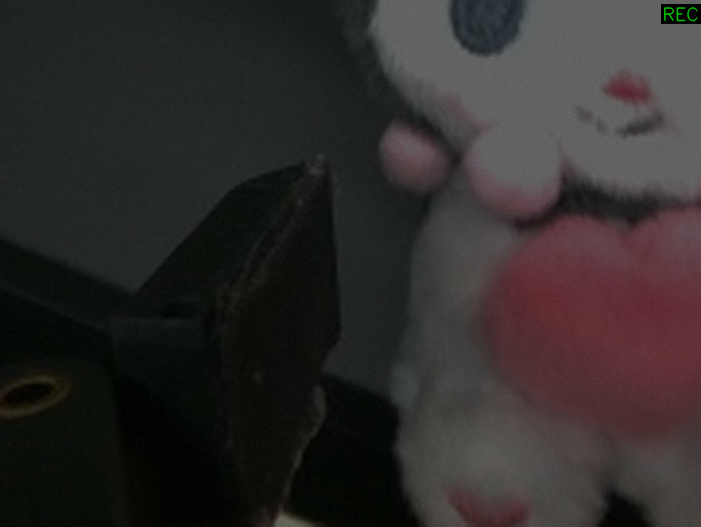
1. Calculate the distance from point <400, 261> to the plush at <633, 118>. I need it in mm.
62mm
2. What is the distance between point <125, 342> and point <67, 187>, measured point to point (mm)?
92mm
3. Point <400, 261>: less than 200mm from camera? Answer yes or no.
Yes
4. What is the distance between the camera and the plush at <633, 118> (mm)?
88mm
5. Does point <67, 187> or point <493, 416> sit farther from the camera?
Point <67, 187>
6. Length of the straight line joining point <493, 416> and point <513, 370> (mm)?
6mm
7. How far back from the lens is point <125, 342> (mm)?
71mm
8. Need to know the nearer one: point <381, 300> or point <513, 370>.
Point <513, 370>
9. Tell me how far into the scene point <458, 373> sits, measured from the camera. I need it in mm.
97mm
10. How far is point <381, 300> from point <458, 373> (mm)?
51mm
